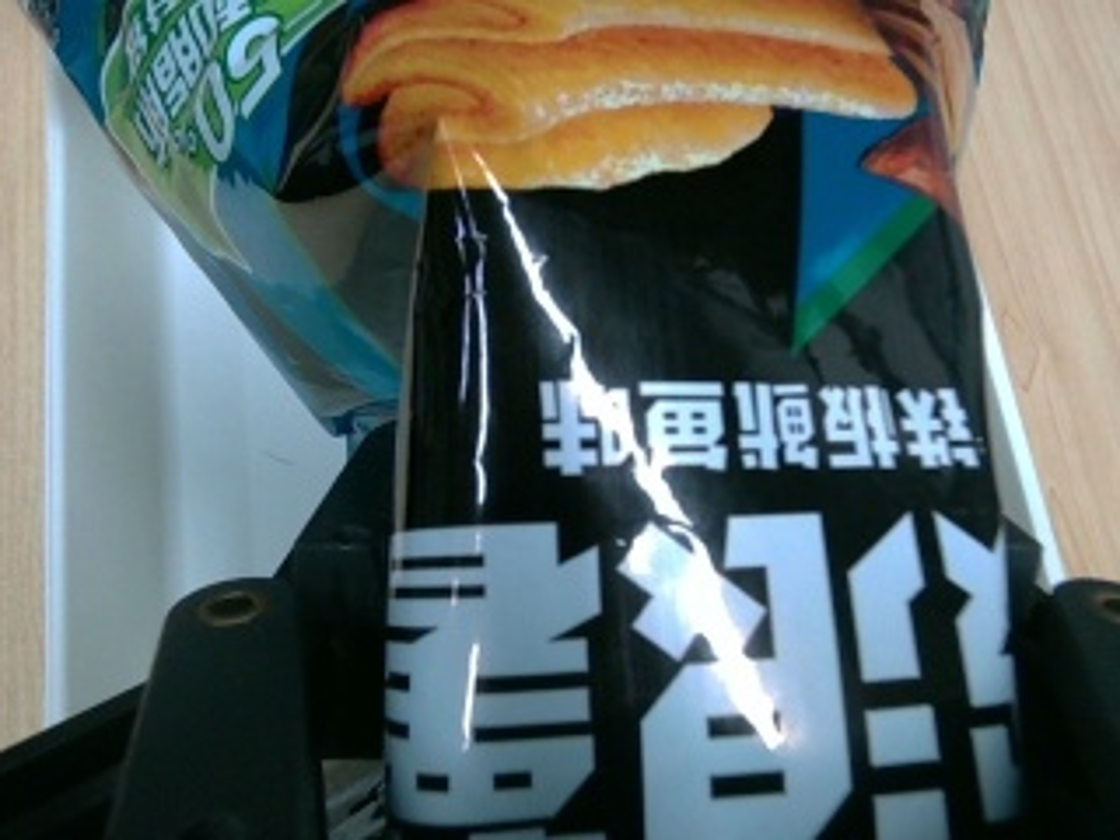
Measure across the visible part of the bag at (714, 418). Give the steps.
Actual size ≈ 5.1 cm
Edges: (403, 437), (984, 403)
Size in pixels = √((984 - 403)² + (437 - 403)²) = 582 px
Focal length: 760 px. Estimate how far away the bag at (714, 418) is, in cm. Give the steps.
Distance = focal length · actual size / size in pixels = 760 · 5.1 / 582 = 6.7 cm
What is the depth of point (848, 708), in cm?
6.1
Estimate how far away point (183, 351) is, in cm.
20.1
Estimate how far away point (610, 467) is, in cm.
6.2
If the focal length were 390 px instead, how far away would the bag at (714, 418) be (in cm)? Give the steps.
Distance = focal length · actual size / size in pixels = 390 · 5.1 / 582 = 3.4 cm
